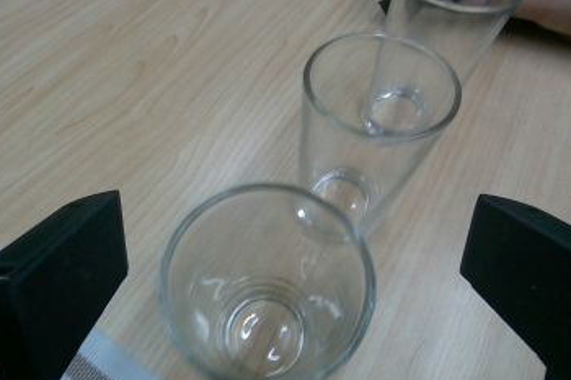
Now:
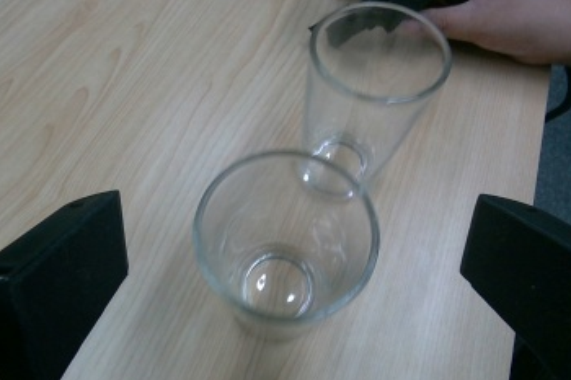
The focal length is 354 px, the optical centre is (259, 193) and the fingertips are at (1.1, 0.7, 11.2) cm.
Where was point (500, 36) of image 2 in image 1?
[563, 13]
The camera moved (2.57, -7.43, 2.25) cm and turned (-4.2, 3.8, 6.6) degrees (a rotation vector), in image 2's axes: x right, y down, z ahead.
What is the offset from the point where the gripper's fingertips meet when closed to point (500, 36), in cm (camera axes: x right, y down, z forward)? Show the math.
In image 1: (563, 13)
Lens distortion: small
Without the rotation = (563, 13) rotated by (4.2, -3.8, -6.6) degrees = (513, -43)
Shift in y = -43 − 36 = -79 px
Pixels from centre = -43 − 193 = -236 px
Depth = (focal length × move down − pixels from centre × move ahead) / shift = (354 × (-7.43) − (-236) × 2.25) / (-79) = (-2630.22 − (-531)) / (-79) = -2099.22 / (-79) = 26.6 cm
Right of the camera ≈ 18.3 cm
Down from the camera ≈ -11.9 cm
Offset = (right, down, depth) − fingertips = (18.3, -11.9, 26.6) − (1.1, 0.7, 11.2) = (17.2, -12.6, 15.4) cm
Would closing now pinch that exact spot? no
